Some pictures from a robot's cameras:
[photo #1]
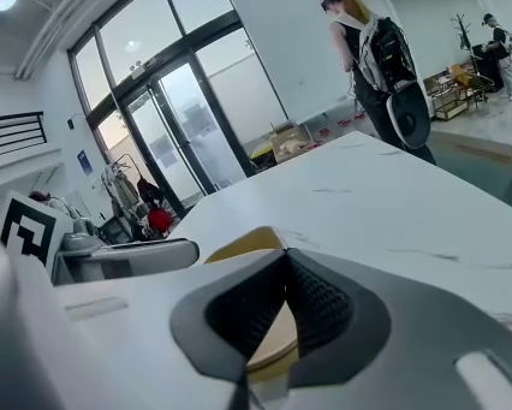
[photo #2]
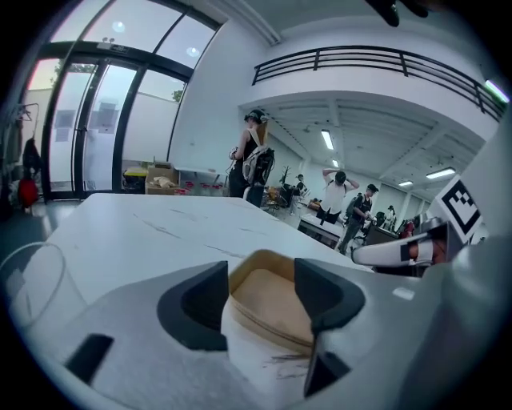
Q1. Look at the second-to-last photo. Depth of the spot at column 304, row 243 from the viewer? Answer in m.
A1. The distance from the camera to the spot at column 304, row 243 is 0.26 m.

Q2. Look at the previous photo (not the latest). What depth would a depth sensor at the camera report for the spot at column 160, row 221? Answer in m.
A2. The z-distance from the camera to the spot at column 160, row 221 is 3.08 m.

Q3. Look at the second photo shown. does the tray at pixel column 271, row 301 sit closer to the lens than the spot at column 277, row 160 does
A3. yes

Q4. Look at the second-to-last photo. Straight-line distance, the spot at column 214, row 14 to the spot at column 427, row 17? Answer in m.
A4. The real-world distance between the spot at column 214, row 14 and the spot at column 427, row 17 is approximately 3.66 m.

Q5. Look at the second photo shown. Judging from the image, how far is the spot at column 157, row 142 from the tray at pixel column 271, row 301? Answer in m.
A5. A string stretched from the spot at column 157, row 142 to the tray at pixel column 271, row 301 would measure 2.77 m.

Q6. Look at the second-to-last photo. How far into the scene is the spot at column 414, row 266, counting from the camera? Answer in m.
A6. Measured from the camera, the spot at column 414, row 266 is 0.14 m away.

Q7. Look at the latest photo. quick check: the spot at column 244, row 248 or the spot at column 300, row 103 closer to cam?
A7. In the depth comparison of the spot at column 244, row 248 and the spot at column 300, row 103, the closer one is the spot at column 244, row 248.

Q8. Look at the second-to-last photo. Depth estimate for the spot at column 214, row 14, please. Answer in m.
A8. The camera's distance to the spot at column 214, row 14 comes out to 1.87 m.

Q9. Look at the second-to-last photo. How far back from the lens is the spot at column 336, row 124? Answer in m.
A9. Seen from the camera, the spot at column 336, row 124 lies at a depth of 1.90 m.

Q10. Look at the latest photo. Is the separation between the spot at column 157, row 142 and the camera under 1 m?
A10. no

